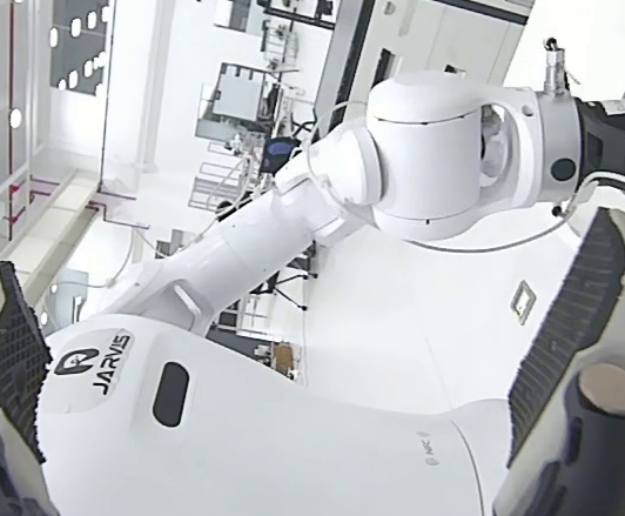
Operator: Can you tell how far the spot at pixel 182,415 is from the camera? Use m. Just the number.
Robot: 0.437
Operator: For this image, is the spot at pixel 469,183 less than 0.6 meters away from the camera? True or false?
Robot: True.
